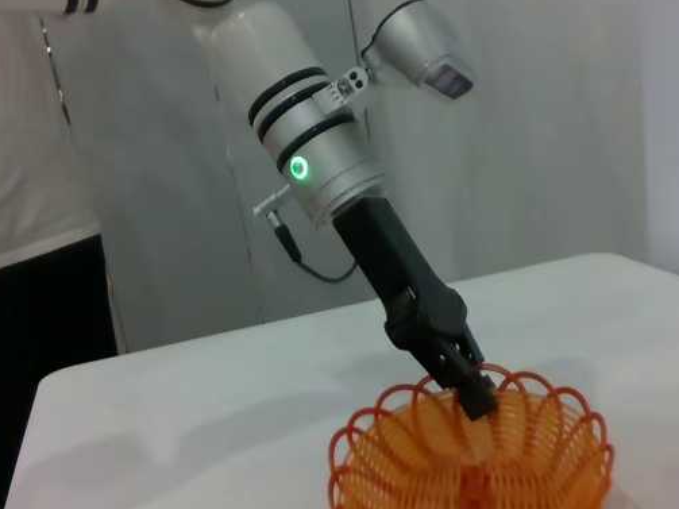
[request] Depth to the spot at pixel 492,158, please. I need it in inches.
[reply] approx. 55.9 inches
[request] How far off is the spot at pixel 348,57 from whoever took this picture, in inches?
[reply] approx. 80.0 inches
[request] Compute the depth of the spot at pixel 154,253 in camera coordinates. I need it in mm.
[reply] approx. 1990 millimetres
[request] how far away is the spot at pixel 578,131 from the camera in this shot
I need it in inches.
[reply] approx. 45.0 inches
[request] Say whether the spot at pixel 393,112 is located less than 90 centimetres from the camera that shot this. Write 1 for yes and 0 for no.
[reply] 0
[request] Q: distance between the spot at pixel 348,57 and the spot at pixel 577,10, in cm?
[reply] approx. 99.5 centimetres
